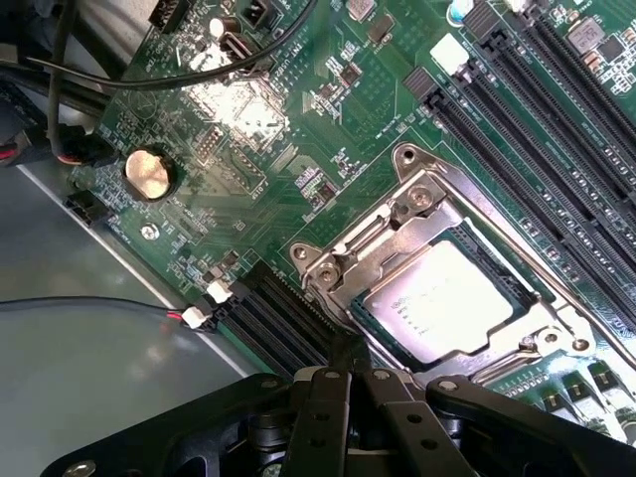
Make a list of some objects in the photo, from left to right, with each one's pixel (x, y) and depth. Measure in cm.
1. black cable: [17, 305]; 13.6 cm
2. black cable: [65, 24]; 13.5 cm
3. black cable: [71, 95]; 16.7 cm
4. white cable connector: [193, 317]; 16.6 cm
5. white cable connector: [217, 289]; 15.6 cm
6. green motherboard: [296, 151]; 14.4 cm
7. metal CPU socket bracket: [432, 196]; 13.1 cm
8. white cable connector: [449, 54]; 10.3 cm
9. black memory slot: [481, 92]; 11.8 cm
10. black memory slot: [515, 72]; 11.2 cm
11. black memory slot: [580, 259]; 13.0 cm
12. black memory slot: [610, 119]; 11.3 cm

